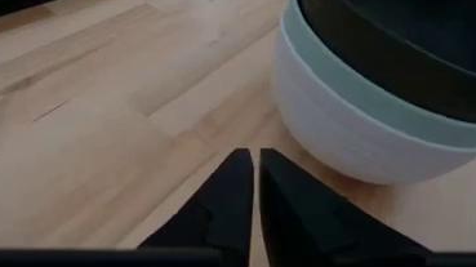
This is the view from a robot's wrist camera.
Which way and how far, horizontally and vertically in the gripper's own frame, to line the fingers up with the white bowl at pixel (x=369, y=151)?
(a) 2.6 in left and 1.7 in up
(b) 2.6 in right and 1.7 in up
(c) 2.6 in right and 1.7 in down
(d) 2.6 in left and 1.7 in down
(c) 2.6 in right and 1.7 in down

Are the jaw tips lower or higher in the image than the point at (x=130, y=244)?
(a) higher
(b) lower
(a) higher

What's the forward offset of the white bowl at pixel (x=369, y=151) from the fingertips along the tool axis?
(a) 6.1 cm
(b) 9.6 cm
(b) 9.6 cm

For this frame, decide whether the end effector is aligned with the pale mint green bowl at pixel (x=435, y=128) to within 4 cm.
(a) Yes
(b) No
(b) No

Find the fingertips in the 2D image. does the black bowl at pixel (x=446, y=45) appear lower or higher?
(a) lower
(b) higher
(b) higher

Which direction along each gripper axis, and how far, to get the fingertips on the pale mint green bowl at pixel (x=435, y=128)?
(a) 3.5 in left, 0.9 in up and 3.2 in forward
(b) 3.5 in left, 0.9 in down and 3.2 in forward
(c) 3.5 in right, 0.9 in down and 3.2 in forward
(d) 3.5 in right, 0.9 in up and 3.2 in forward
(c) 3.5 in right, 0.9 in down and 3.2 in forward

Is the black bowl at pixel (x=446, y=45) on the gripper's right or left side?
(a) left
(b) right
(b) right

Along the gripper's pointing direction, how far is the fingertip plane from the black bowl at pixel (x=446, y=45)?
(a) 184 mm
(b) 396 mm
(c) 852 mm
(a) 184 mm

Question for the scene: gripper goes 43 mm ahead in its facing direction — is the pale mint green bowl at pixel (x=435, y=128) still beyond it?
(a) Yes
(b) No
(a) Yes

